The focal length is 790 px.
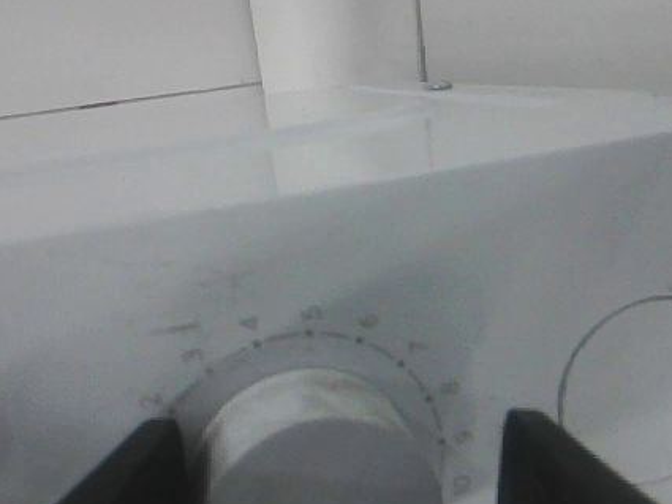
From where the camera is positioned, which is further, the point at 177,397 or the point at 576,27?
the point at 576,27

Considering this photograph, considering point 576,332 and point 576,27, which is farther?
point 576,27

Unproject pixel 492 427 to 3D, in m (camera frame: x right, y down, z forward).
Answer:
(0.026, 0.030, 0.133)

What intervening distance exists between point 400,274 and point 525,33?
0.549 feet

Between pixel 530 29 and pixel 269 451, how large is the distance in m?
0.196

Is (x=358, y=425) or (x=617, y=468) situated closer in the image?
(x=358, y=425)

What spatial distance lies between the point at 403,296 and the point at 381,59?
0.325 m

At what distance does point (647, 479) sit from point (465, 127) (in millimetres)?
80

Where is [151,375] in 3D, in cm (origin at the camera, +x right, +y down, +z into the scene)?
(-2.8, 1.9, 12.0)

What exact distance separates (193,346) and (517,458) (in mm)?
50

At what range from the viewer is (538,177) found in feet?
0.414

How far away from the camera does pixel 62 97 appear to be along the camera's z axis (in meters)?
0.822

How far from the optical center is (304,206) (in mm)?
119

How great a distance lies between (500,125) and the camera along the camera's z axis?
0.546ft

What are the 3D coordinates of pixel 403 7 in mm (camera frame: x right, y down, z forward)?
(33, -118, 386)

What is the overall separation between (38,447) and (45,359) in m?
0.014

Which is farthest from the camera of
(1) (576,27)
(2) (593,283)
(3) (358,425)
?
(1) (576,27)

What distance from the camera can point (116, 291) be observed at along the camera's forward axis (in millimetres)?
116

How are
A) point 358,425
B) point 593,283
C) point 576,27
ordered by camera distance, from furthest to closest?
point 576,27 > point 593,283 > point 358,425

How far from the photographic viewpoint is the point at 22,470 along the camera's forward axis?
119mm

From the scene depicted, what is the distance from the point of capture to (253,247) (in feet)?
0.390

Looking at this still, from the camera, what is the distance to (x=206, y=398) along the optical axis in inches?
4.80

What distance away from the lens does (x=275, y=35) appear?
2.430 ft
